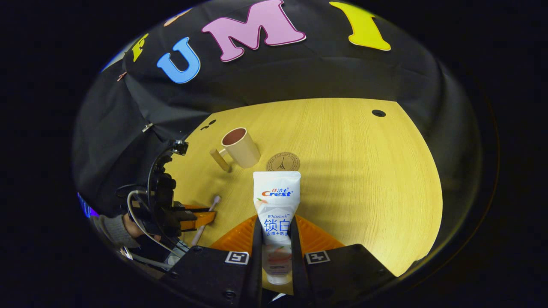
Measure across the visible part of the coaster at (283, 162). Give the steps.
Physical span ≈ 8.6 cm
Edges: (267, 161), (299, 161)
Span in the image = 299 - 267 = 32 px
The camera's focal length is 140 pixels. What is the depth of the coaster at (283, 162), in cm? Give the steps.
Distance = focal length * physical span / span in the image = 140 * 8.6 / 32 = 37.6 cm
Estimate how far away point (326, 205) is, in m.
0.23
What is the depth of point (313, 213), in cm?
23.3
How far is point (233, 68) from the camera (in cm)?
46.9
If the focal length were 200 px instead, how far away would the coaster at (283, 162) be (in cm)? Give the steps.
Distance = focal length * physical span / span in the image = 200 * 8.6 / 32 = 53.8 cm
